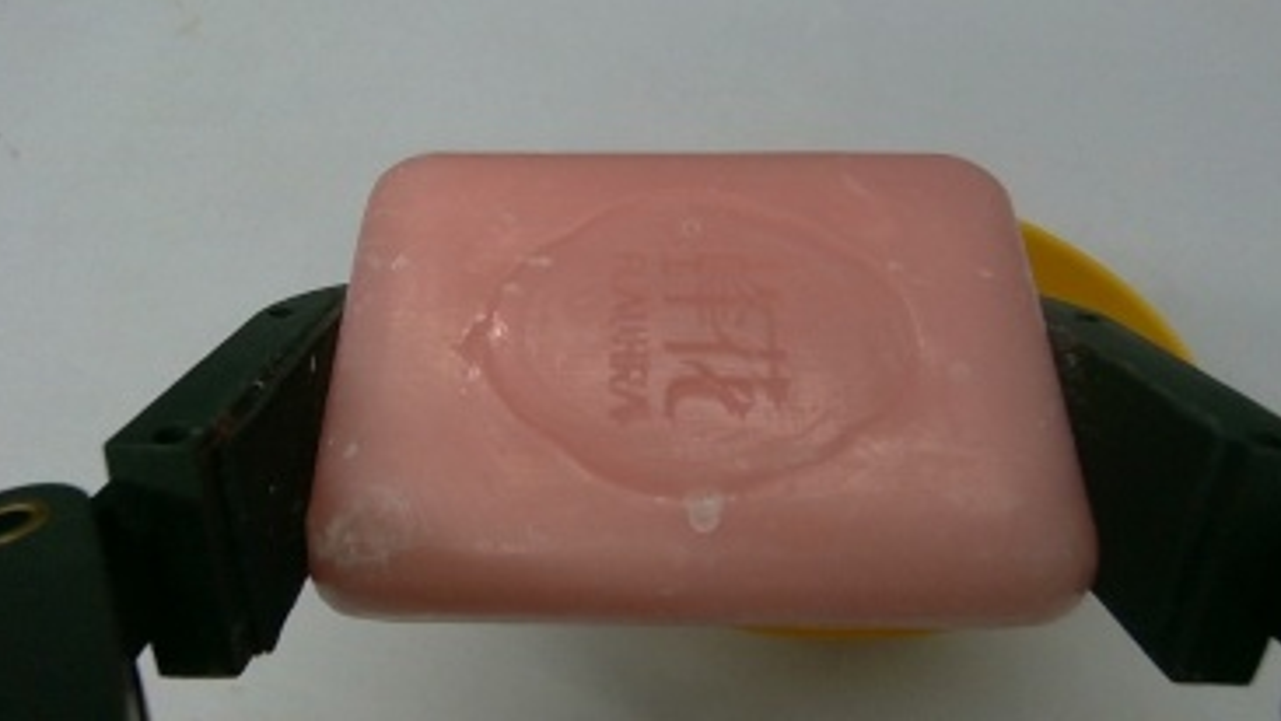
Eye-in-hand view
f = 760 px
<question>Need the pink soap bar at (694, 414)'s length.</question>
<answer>Roughly 7.2 centimetres</answer>
